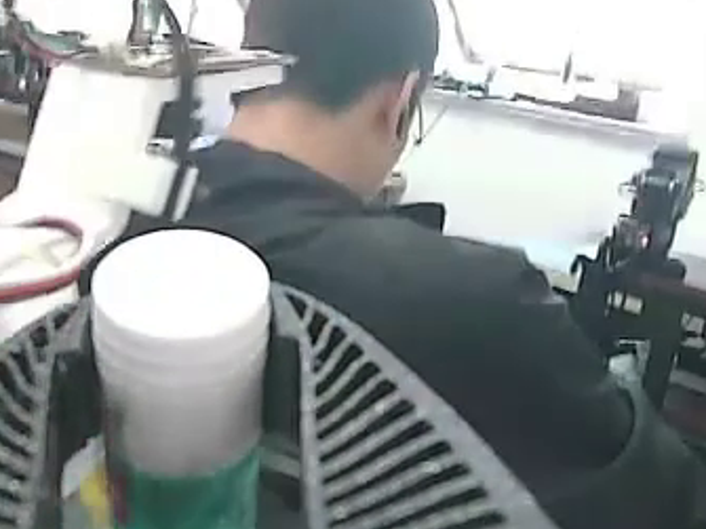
Depth to pixel (626, 515), please.
A) 1384mm B) 685mm
B) 685mm
How far is the upright glue stick @ (188, 508) from pixel (367, 481)?
A) 23mm B) 12mm C) 44mm D) 83mm
C) 44mm
What's the z-distance of the upright glue stick @ (188, 508) from the camera?
A) 130mm B) 73mm
A) 130mm
Checking: how far is pixel (209, 281) from my camera right now?
A) 198mm B) 120mm
B) 120mm
which one closer to camera, pixel (424, 306) or pixel (369, 403)?
A) pixel (424, 306) B) pixel (369, 403)
B) pixel (369, 403)
Looking at this photo, what's the depth of pixel (49, 481)?
A) 51mm B) 97mm
B) 97mm
Between pixel (367, 481) and pixel (344, 112), which is nearer the lens?
A) pixel (344, 112) B) pixel (367, 481)
B) pixel (367, 481)
Tell me the distance between pixel (626, 515) and pixel (49, 481).
A) 322mm B) 643mm C) 1281mm D) 162mm
B) 643mm
